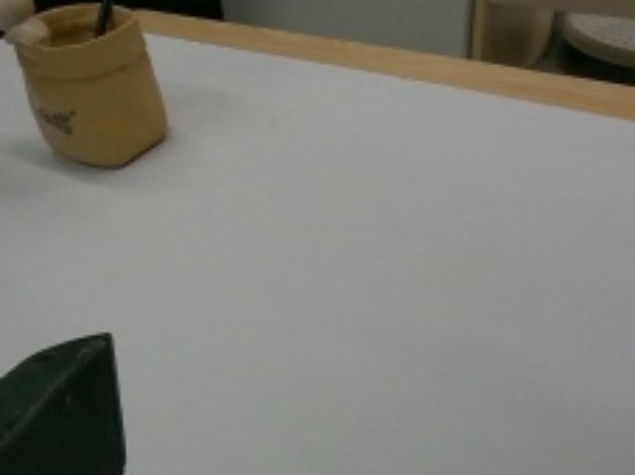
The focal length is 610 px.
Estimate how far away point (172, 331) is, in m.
0.28
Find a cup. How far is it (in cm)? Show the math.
Position in the image: (93, 96)
Opposite edges: (33, 104), (153, 67)
Size in pixels = sqrt((153 - 33)^2 + (104 - 67)^2) = 126 px
True size: about 7.5 cm
Distance from the camera = focal length * true size / size in pixels = 610 * 7.5 / 126 = 36.3 cm
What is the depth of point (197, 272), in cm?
30.4
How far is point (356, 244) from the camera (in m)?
0.31
